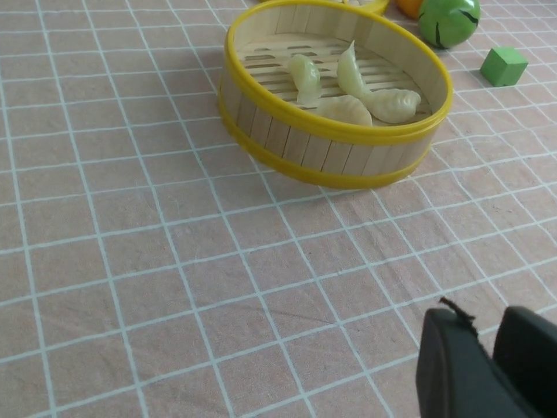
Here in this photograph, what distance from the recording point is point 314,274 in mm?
414

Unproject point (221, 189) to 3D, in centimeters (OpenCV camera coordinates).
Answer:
(-4.9, -1.7, 45.7)

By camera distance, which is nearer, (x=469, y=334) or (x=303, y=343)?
(x=469, y=334)

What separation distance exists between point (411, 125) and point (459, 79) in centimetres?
29.9

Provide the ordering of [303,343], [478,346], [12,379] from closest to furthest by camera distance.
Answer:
[478,346]
[12,379]
[303,343]

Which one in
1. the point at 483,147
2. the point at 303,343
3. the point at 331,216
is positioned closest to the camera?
the point at 303,343

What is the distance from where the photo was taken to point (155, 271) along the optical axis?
0.382 meters

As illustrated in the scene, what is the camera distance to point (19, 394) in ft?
0.994

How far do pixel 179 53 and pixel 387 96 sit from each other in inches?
9.67

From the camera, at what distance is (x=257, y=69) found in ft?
1.730

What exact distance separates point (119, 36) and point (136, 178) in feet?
0.750

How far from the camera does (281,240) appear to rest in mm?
432

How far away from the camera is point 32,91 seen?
490 millimetres

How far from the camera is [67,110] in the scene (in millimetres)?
482

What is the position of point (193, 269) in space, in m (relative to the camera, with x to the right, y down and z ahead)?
(-0.064, 0.045, 0.391)

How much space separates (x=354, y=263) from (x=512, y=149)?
30.2cm

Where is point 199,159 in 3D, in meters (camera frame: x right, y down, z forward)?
(-0.072, -0.045, 0.477)

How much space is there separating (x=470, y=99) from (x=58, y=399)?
58.7 centimetres

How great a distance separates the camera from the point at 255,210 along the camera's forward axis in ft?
1.473

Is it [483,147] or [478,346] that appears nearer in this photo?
[478,346]

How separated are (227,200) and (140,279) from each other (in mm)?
109

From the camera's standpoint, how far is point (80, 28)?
22.93 inches

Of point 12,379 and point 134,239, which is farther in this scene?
point 134,239
